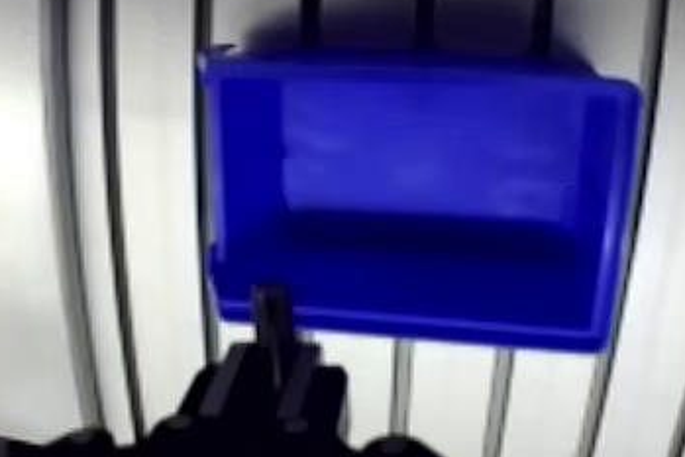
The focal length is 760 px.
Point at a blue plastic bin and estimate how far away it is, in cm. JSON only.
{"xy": [424, 173], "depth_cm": 33.5}
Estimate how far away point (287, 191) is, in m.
0.343
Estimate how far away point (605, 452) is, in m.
0.386
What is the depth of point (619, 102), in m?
0.246
